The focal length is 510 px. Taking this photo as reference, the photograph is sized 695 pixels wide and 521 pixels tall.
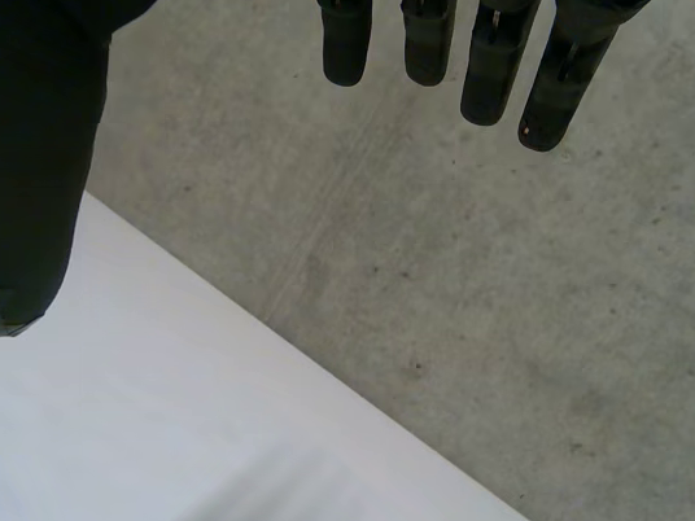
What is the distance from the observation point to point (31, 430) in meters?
0.328

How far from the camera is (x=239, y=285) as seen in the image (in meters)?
0.737

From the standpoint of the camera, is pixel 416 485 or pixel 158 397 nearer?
pixel 158 397

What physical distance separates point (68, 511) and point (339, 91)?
1.845 feet

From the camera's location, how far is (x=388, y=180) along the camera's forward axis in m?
0.665

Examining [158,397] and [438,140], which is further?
[438,140]

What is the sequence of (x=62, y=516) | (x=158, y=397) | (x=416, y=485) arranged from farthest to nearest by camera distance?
(x=416, y=485)
(x=158, y=397)
(x=62, y=516)

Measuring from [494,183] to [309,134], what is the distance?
0.833 feet

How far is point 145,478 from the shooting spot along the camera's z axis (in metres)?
0.344

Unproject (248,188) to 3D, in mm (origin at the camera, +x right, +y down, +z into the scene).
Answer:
(-142, -103, 729)

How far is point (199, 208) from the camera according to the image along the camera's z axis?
2.475 ft

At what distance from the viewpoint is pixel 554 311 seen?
23.87 inches

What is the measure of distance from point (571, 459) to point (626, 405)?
9.0 centimetres

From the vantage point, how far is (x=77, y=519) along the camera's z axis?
29.0cm

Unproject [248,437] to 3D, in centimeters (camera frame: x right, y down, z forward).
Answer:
(-8.9, 15.9, 45.3)

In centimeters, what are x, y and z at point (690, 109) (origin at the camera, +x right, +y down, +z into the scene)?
(36.7, -16.2, 56.0)

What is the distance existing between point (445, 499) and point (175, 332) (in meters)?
0.344

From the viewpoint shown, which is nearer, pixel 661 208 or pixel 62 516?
pixel 62 516

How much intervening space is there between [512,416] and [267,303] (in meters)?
0.352

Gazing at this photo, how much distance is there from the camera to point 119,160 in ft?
2.620

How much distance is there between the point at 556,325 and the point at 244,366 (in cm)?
36.5

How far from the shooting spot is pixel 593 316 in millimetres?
594

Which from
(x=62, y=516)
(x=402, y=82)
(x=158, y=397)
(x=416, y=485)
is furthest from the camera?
(x=402, y=82)
